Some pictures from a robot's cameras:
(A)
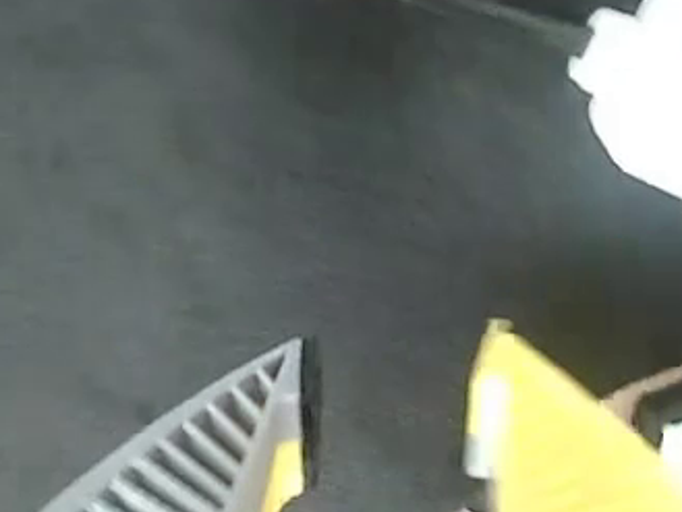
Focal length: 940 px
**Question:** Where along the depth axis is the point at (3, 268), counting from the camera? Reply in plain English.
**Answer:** Looks like 7.2 inches.

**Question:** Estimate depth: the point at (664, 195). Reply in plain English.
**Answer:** It's 6.9 inches away.

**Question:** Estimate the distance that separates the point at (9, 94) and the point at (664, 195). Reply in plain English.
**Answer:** Around 4.7 inches, point to point.

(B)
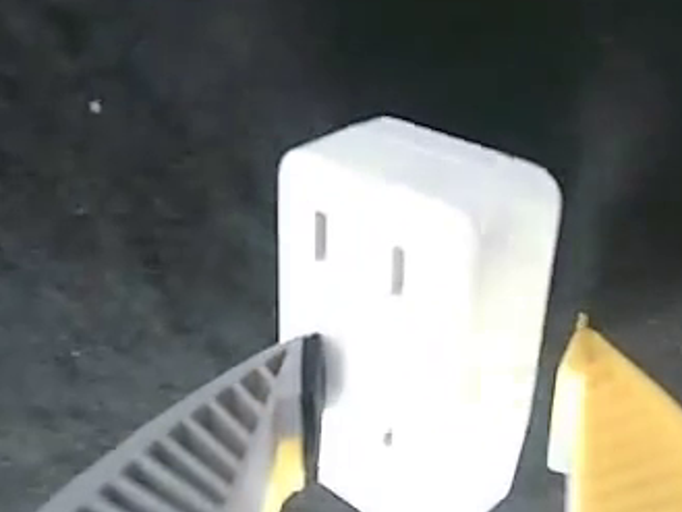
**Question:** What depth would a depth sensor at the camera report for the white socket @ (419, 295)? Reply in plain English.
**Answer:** The camera is 4.1 inches from the white socket @ (419, 295).

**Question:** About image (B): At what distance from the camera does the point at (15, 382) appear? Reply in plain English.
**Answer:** 6.4 inches.

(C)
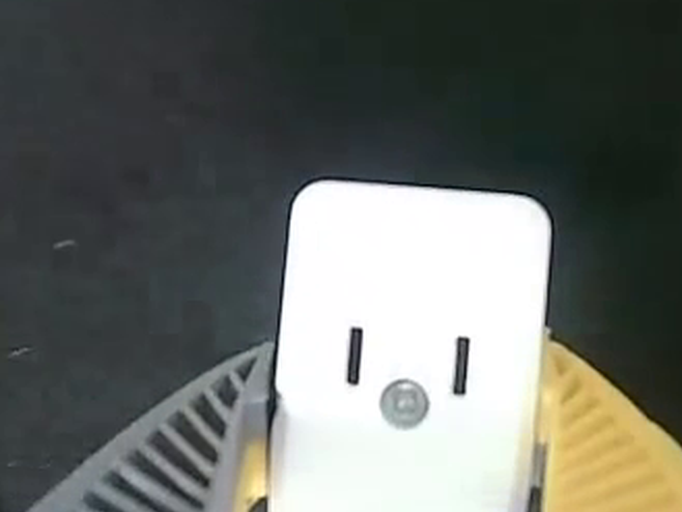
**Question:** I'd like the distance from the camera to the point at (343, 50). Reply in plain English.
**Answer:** I'd say 5.2 inches.

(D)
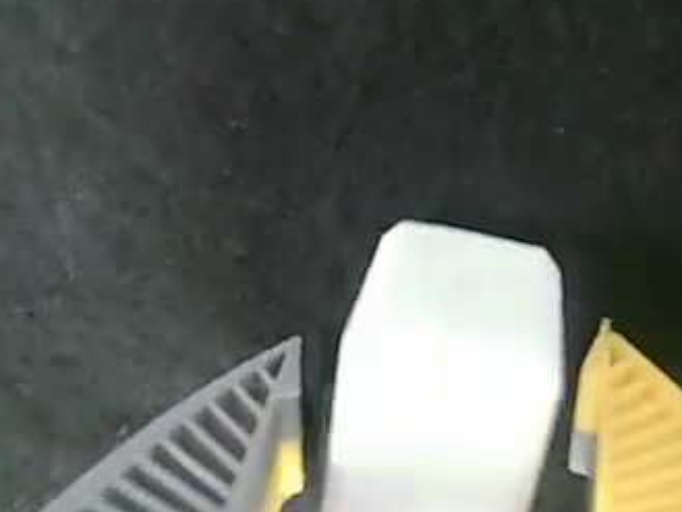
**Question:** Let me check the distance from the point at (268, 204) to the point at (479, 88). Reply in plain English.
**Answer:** About 1.2 inches.

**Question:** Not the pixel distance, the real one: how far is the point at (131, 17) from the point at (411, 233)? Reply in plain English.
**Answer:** I get 1.7 inches.

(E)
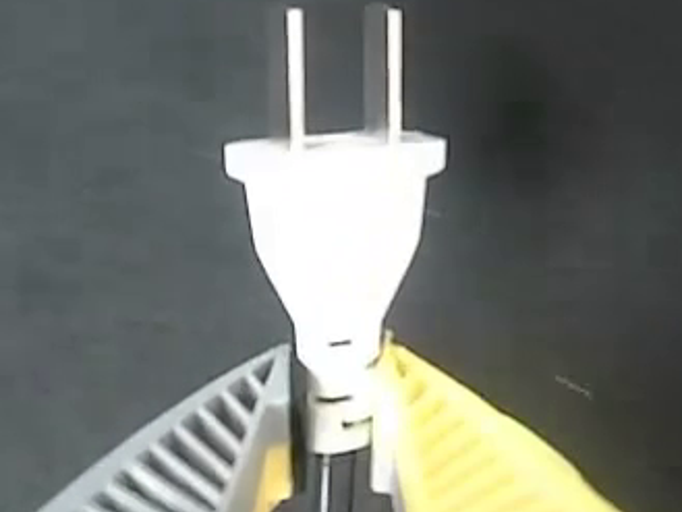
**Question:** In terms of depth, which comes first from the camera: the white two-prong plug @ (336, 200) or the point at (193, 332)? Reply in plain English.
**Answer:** Should be the white two-prong plug @ (336, 200).

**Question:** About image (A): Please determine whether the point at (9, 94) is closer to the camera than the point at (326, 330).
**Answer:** Yes

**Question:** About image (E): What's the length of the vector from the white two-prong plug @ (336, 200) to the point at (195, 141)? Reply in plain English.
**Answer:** Best guess: 1.9 inches.

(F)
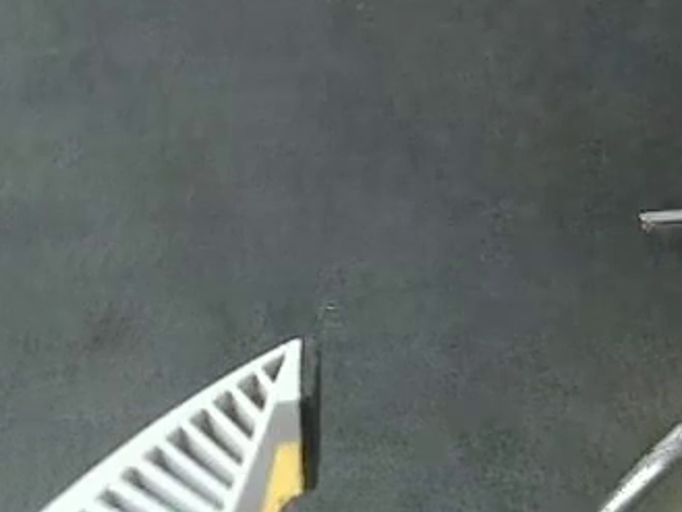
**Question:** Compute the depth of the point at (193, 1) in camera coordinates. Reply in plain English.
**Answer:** Roughly 10.6 inches.

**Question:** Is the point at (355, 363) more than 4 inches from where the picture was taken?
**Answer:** Yes

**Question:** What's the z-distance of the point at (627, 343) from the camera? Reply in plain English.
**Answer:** It's roughly 8.7 inches from the lens.

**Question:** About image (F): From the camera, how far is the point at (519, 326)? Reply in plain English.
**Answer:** About 9.0 inches.

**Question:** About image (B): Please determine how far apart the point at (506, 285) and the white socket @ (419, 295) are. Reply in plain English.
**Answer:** approx 0.4 inches

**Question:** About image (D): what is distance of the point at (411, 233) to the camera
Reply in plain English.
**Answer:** About 4.6 inches from the camera.

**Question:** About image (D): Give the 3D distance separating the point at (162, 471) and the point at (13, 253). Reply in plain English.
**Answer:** Straight line: 1.7 inches.

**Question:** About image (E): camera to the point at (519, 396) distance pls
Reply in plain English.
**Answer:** It's 6.5 inches away.

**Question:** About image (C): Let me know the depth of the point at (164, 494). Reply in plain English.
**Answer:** Close to 3.9 inches.

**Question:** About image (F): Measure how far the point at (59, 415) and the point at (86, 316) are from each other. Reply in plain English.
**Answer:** Close to 1.1 inches.

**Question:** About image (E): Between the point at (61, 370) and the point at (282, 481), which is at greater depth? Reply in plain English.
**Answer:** Probably the point at (61, 370).

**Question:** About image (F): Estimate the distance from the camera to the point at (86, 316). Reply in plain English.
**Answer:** I'd say 10.5 inches.

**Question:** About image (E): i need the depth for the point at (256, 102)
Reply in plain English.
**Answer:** I'd estimate 5.9 inches.

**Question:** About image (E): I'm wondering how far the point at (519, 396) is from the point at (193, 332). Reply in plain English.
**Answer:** I get 2.3 inches.

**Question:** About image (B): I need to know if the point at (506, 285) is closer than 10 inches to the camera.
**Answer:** Yes

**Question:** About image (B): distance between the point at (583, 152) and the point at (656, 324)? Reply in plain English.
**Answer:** About 1.1 inches.

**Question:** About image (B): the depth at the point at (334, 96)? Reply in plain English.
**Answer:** Depth: 5.0 inches.

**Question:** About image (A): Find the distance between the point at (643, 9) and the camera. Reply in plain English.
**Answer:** About 6.1 inches.

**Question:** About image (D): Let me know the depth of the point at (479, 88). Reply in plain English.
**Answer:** It's about 4.4 inches away.

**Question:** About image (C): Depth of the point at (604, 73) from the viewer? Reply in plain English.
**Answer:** Close to 5.1 inches.

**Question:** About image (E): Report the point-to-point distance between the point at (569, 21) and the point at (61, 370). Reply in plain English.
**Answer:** It's about 4.1 inches.

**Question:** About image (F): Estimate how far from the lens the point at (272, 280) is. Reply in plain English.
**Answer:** Roughly 9.9 inches.

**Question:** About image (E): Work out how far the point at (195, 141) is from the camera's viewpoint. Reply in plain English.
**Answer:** Approximately 6.0 inches.

